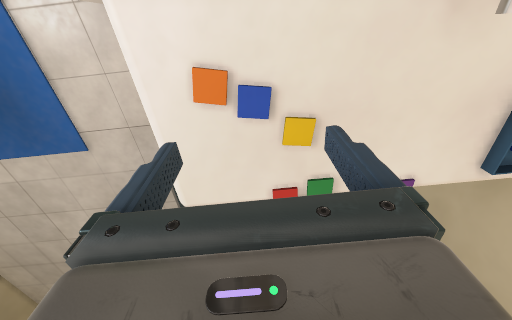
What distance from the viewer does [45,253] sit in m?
1.853

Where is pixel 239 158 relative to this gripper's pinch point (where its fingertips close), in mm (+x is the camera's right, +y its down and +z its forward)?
(-23, 9, 178)

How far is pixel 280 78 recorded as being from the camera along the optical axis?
279 mm

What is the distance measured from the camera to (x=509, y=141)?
317mm

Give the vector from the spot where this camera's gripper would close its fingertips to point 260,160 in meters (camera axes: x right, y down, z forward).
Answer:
(0.011, 0.012, 0.181)

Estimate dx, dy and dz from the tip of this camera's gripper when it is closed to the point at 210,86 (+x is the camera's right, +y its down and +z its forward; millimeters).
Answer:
(-55, -84, 112)

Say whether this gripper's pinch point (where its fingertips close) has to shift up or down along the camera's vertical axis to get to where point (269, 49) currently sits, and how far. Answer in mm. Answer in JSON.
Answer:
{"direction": "up", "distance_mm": 124}

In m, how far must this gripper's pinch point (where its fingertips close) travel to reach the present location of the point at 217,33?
0.167

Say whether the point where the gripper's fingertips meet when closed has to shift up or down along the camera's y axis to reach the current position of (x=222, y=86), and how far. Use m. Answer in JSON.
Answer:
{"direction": "up", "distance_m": 0.084}

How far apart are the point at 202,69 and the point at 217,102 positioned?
44 millimetres

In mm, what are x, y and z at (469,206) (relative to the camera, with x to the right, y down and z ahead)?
(1076, 234, 1078)

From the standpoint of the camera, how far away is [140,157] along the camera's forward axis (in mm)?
1372

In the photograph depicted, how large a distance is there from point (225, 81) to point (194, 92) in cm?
4.4

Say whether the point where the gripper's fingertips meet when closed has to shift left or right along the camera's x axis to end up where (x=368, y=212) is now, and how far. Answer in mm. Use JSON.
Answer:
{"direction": "right", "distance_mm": 39}

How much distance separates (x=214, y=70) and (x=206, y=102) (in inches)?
1.68

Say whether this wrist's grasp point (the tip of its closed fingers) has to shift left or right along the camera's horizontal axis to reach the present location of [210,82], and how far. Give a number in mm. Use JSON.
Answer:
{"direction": "left", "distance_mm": 55}

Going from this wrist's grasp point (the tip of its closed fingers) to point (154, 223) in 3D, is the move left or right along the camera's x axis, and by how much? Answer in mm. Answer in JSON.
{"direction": "left", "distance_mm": 32}

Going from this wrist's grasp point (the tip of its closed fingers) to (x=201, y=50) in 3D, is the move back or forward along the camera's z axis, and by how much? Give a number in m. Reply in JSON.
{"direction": "forward", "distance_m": 0.096}

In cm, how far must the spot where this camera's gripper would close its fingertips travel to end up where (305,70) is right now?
16.6

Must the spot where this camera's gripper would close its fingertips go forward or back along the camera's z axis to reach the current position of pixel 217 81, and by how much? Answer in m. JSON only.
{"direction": "forward", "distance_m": 0.109}
